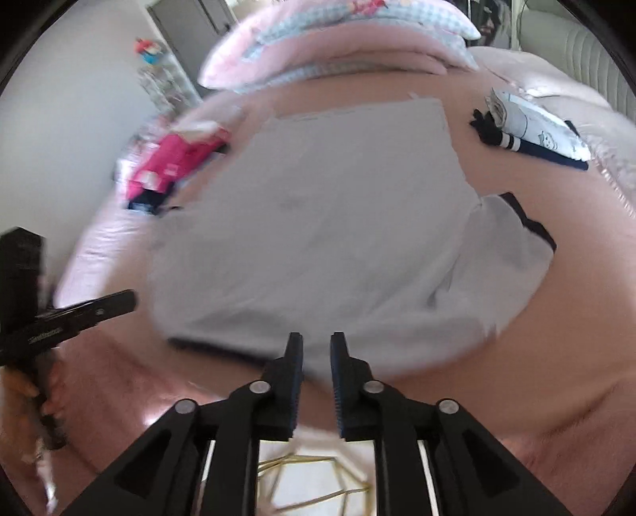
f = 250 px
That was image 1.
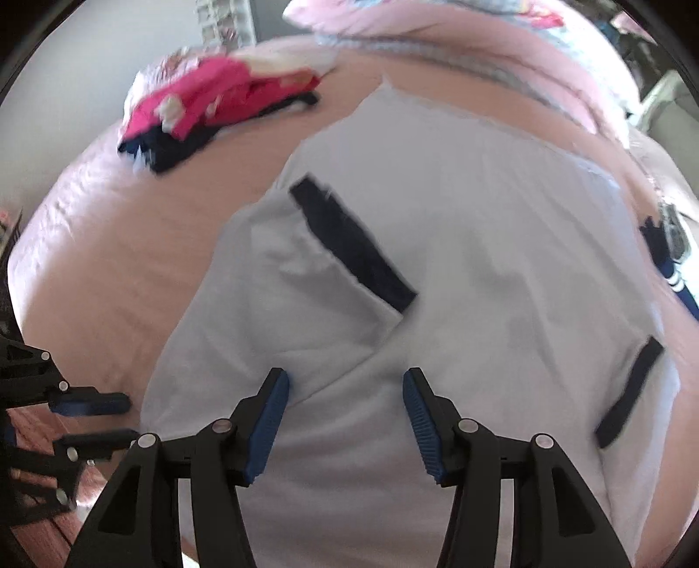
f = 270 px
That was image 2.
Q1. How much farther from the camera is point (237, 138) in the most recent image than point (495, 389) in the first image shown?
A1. 5.1 inches.

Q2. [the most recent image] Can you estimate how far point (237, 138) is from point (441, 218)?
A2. Approx. 10.0 inches.

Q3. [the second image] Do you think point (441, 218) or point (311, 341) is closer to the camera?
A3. Point (311, 341).

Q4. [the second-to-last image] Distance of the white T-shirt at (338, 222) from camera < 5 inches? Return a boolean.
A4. False

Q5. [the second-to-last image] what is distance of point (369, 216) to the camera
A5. Approx. 9.6 inches.

